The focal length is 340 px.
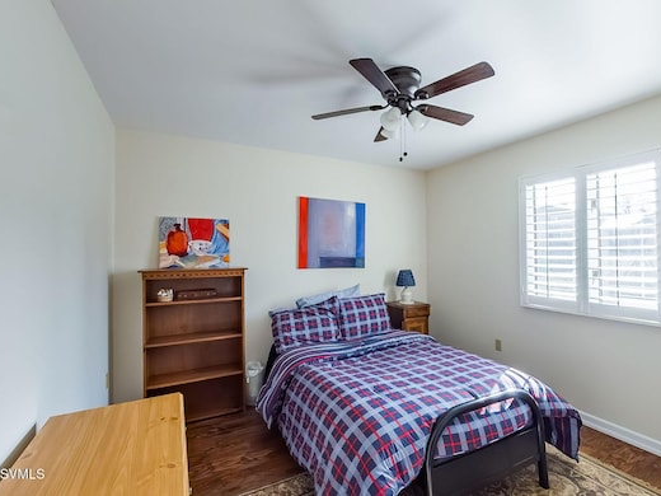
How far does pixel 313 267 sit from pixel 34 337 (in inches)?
98.1

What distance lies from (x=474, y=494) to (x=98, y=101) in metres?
3.47

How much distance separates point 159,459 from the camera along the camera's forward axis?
42.6 inches

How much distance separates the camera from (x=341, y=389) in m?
2.03

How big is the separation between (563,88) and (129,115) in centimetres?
313

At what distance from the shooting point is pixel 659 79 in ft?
6.53

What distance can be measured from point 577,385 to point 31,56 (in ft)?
12.9

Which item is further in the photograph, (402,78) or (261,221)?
(261,221)

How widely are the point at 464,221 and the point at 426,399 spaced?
2.48 metres

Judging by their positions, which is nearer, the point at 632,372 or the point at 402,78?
the point at 402,78

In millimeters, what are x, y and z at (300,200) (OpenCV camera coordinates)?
(-304, -505, 3606)

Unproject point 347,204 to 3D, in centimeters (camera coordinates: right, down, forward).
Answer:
(21, -50, 384)

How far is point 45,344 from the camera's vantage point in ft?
4.80

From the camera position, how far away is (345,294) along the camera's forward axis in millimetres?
3706

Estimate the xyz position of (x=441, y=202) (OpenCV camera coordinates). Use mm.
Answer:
(1395, -562, 4131)

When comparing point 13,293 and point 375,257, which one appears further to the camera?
point 375,257

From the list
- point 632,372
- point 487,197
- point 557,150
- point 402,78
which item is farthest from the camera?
point 487,197

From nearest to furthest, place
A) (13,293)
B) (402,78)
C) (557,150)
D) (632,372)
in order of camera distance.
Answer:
(13,293), (402,78), (632,372), (557,150)

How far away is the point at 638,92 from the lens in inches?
84.7

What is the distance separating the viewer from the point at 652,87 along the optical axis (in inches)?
82.0

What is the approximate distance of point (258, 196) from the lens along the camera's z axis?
344 centimetres

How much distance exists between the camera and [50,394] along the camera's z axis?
1.52 meters

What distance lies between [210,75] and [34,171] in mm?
1128
